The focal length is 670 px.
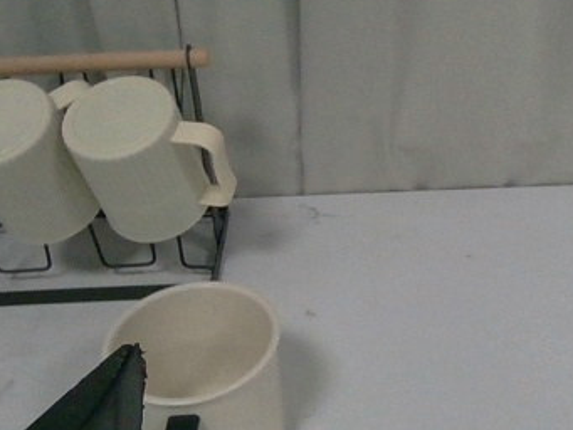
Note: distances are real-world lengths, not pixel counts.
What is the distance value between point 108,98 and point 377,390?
26.3 cm

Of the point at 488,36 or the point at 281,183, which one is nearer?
the point at 488,36

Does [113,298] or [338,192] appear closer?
[113,298]

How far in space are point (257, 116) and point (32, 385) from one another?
28.2 centimetres

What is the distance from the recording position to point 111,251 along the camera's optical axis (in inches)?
22.24

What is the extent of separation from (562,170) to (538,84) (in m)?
0.11

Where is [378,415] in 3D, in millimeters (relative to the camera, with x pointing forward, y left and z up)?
(422, -59, -127)

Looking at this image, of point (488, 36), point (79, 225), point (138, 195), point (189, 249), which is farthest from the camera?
point (189, 249)

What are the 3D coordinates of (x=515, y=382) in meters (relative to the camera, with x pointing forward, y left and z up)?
(0.437, -0.152, -0.111)

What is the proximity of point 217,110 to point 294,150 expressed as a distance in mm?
81

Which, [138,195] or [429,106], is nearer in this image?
[138,195]

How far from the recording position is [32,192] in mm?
460

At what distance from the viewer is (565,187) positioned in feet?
2.12

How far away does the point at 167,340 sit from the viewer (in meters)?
0.41

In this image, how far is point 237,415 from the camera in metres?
0.34

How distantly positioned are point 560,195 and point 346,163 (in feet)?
0.70

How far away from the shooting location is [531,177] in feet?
2.11

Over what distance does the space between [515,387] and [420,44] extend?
0.923ft

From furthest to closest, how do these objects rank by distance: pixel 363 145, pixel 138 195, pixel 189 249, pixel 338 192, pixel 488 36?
pixel 338 192
pixel 363 145
pixel 189 249
pixel 488 36
pixel 138 195

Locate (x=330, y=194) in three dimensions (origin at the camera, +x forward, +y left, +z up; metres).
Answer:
(0.661, -0.044, 0.021)

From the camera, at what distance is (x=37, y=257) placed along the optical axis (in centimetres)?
57.6

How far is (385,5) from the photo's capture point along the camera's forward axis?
1.708 ft

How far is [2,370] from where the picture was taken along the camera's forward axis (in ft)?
1.59
